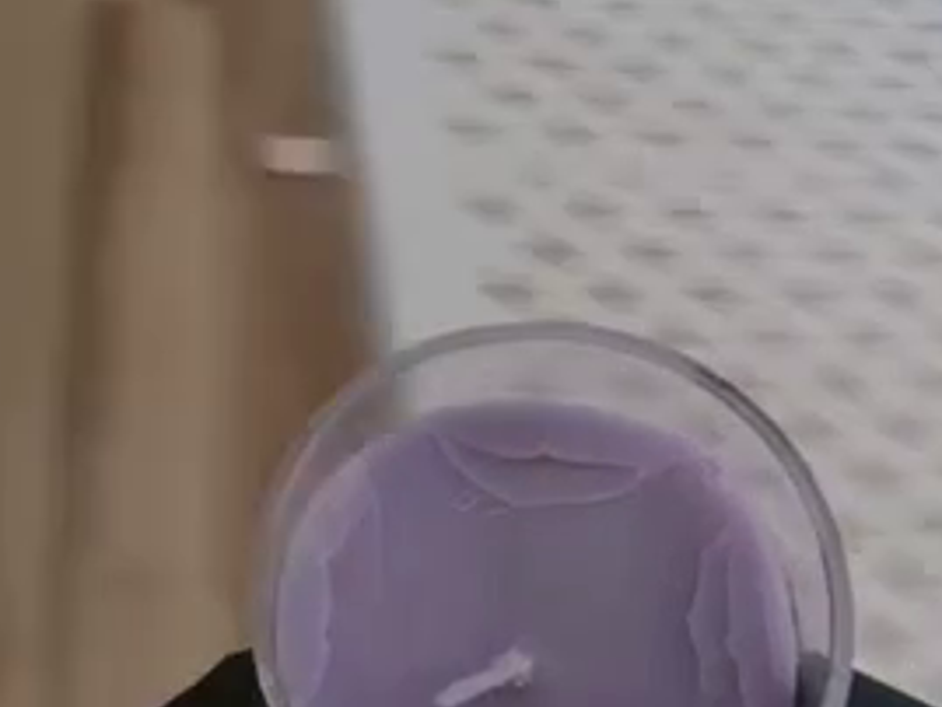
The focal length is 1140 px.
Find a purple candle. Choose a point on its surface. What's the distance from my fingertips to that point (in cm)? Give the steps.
Where the fingertips would meet: at (553, 699), depth: about 10.9 cm
Purple candle: at (551, 652), depth: about 10.0 cm
Ahead = object depth - fingertip depth = 10.0 - 10.9 = -0.9 cm
Right of the fingertips: about -0.1 cm
Down from the fingertips: about -0.6 cm
Straight-line distance = sqrt(ahead^2 + right^2 + down^2) = sqrt((-0.9)^2 + (-0.1)^2 + (-0.6)^2) = 1.1 cm
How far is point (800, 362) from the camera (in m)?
0.17
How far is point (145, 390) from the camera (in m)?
0.32
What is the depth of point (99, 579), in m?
0.29
